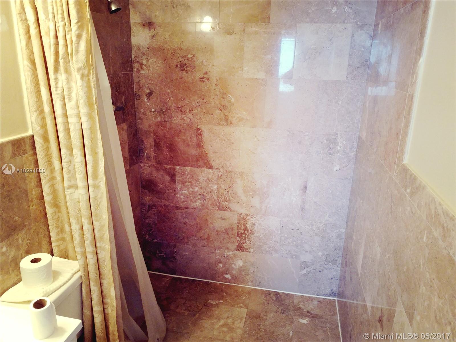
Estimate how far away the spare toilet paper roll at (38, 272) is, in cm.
143.1
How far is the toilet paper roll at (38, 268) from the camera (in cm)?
143.1
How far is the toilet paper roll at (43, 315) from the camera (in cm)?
98.5
